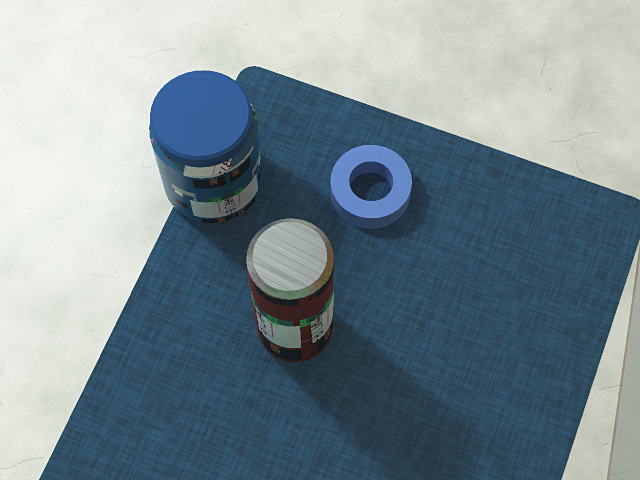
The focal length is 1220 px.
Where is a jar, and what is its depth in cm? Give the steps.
Location: (206, 146)
Endpoints: (156, 159), (258, 133)
Apparent size = √((258 − 156)² + (159 − 133)²) = 105 px
Physical size ≈ 7.0 cm
Distance from the camera = focal length × physical size / apparent size = 1220 × 7.0 / 105 = 81.3 cm
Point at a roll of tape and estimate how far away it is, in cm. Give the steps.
Location: (370, 164)
Endpoints: (371, 145), (371, 228)
Apparent size = 228 − 145 = 83 px
Physical size ≈ 6.2 cm
Distance from the camera = focal length × physical size / apparent size = 1220 × 6.2 / 83 = 91.1 cm
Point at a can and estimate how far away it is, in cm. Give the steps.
Location: (292, 288)
Endpoints: (251, 290), (332, 290)
Apparent size = 332 − 251 = 81 px
Physical size ≈ 5.0 cm
Distance from the camera = focal length × physical size / apparent size = 1220 × 5.0 / 81 = 75.3 cm
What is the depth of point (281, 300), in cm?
73.5
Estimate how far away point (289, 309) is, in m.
0.749
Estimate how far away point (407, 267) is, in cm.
88.0
